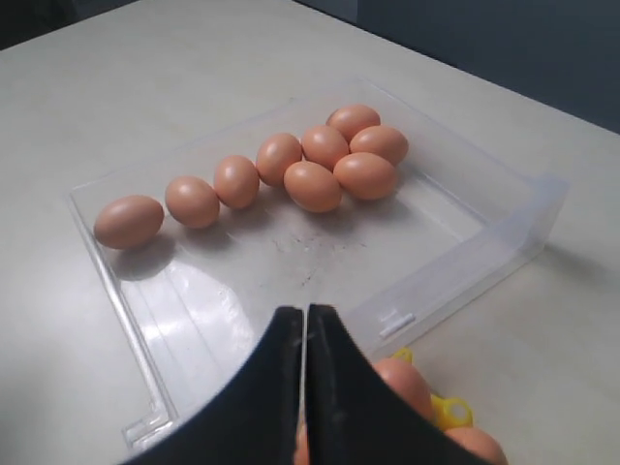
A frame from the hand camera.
| larger camera distance point 330,281 or point 351,76 | point 351,76 |
| range to point 245,407 | 2.9 in |
| farther target (point 177,246, point 307,366) | point 177,246 |
| deeper object, point 156,15 vs point 346,361 | point 156,15 |
| line length point 156,15 to point 346,361 | 31.0 in |
